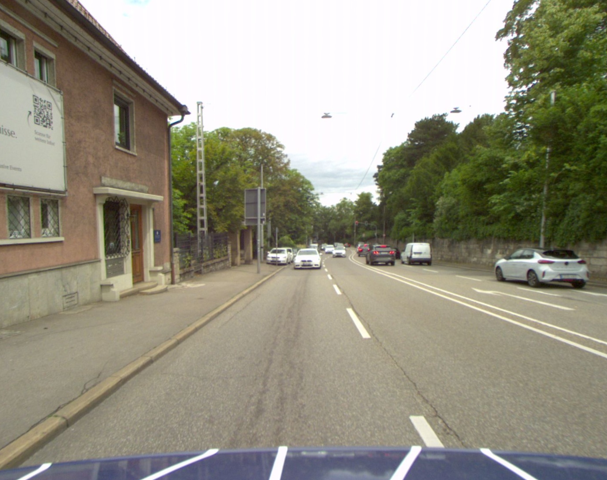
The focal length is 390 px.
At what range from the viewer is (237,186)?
25.6 m

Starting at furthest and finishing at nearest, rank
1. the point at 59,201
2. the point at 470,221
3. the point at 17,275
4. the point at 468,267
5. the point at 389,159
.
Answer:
the point at 389,159 → the point at 470,221 → the point at 468,267 → the point at 59,201 → the point at 17,275

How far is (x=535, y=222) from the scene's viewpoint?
70.0 feet

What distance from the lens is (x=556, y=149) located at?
19123mm

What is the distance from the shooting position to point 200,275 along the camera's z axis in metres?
19.0

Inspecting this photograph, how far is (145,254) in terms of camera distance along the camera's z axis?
12.5m

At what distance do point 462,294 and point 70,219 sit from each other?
1121 centimetres

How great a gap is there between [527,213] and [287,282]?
561 inches

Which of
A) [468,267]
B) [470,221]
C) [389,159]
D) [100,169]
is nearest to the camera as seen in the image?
[100,169]

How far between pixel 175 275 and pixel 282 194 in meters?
26.0

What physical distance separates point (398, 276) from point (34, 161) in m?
16.1

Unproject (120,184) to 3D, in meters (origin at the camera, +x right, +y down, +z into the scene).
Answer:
(-5.10, -1.52, 10.71)

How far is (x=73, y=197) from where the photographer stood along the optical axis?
8627 mm

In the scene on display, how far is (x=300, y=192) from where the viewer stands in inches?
1700

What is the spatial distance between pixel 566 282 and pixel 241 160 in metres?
30.7

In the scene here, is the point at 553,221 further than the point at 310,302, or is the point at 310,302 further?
the point at 553,221

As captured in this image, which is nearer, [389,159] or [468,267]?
[468,267]

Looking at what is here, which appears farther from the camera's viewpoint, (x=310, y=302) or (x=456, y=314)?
(x=310, y=302)

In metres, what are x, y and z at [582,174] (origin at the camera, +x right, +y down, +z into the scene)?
(11.89, -2.75, 17.62)

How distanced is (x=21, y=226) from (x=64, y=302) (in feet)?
5.93

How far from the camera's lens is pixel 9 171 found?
262 inches

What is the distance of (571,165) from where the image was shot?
18.2 meters

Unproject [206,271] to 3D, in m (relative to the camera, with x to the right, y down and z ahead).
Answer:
(-4.93, 1.62, 19.62)
